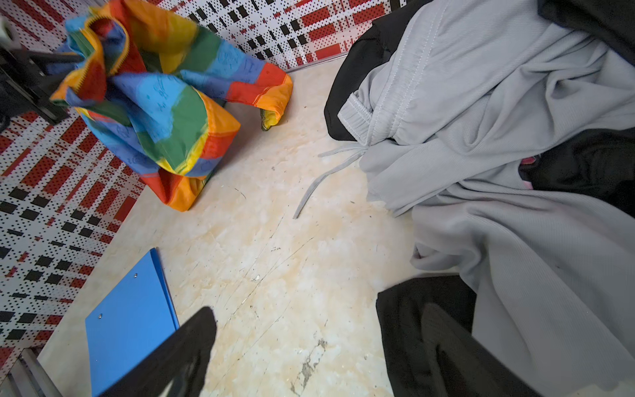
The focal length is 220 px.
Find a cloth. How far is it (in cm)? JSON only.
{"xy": [148, 79], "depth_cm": 32.1}
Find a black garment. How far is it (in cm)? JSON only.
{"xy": [570, 14], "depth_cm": 15.0}
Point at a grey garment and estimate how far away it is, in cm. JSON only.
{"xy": [541, 250], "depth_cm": 14.3}
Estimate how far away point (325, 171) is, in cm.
35.8
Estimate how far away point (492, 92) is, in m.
0.177
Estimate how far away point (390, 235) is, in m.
0.268
